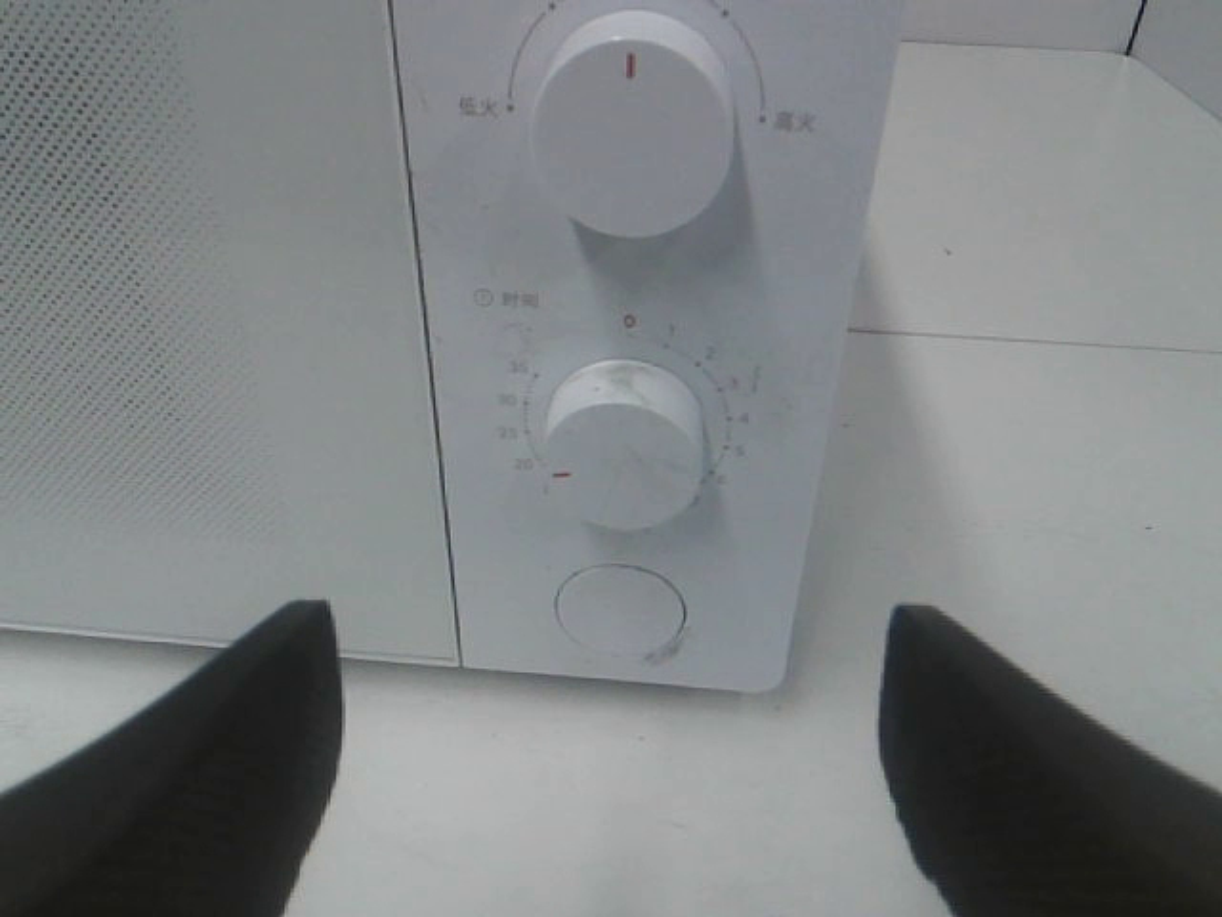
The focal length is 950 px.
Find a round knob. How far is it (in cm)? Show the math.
Pixel: (634, 109)
Edges: (533, 123), (734, 123)
Span in the image = 734 - 533 = 201 px
Actual span: about 3.6 cm
Depth = focal length * actual span / span in the image = 950 * 3.6 / 201 = 17.0 cm
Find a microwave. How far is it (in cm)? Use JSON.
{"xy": [430, 316], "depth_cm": 21.5}
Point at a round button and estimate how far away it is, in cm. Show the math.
Pixel: (617, 610)
Edges: (556, 612), (684, 612)
Span in the image = 684 - 556 = 128 px
Actual span: about 3.5 cm
Depth = focal length * actual span / span in the image = 950 * 3.5 / 128 = 26.0 cm
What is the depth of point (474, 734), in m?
0.282
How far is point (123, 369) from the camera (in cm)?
23.3
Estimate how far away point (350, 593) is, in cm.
26.9
